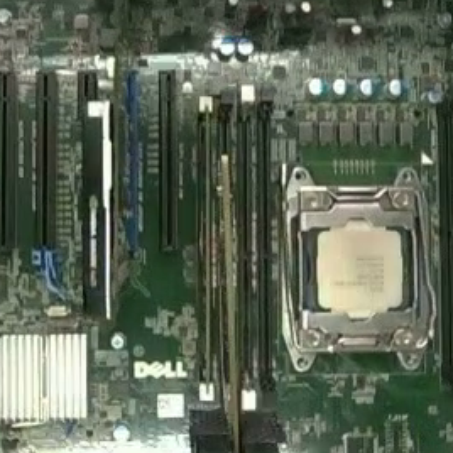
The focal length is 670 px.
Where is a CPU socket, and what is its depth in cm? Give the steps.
Location: (357, 294)
Edges: (355, 186), (360, 352)
Apparent size = √((360 - 355)² + (352 - 186)²) = 166 px
Real size ≈ 8.3 cm
Depth = focal length · real size / apparent size = 670 · 8.3 / 166 = 33.5 cm
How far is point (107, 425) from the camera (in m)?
0.336
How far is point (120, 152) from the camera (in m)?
0.298
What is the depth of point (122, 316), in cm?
33.8
